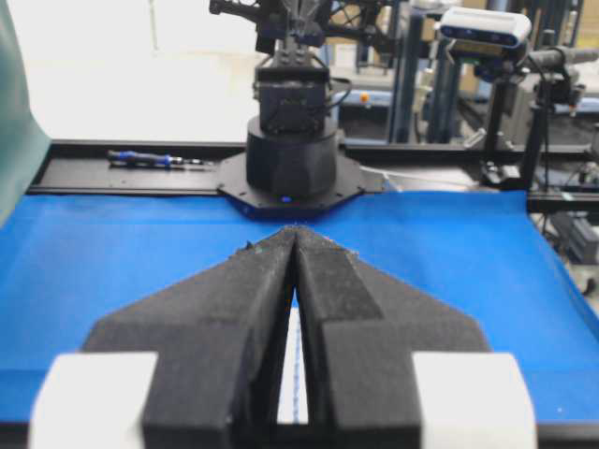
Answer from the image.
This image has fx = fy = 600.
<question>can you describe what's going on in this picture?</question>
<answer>a dark gripper with pale tips reaches in over a bright blue work surface, with a white strip visible between its fingers. behind it, a black robot arm base stands at the far edge, with a screwdriver-like tool lying off to its left. the background is a cluttered room with a camera-like device on a stand at the upper right.</answer>
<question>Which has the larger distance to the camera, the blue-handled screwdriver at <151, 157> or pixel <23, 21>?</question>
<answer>Farther: pixel <23, 21></answer>
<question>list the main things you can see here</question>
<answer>a gripper, a blue work surface, a white strip, a black robot base, a screwdriver-like tool, a camera-like device and a pale green object at the left edge.</answer>
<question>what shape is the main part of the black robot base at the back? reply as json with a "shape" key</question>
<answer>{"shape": "cylinder"}</answer>
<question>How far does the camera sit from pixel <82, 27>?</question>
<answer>That's 3.660 m.</answer>
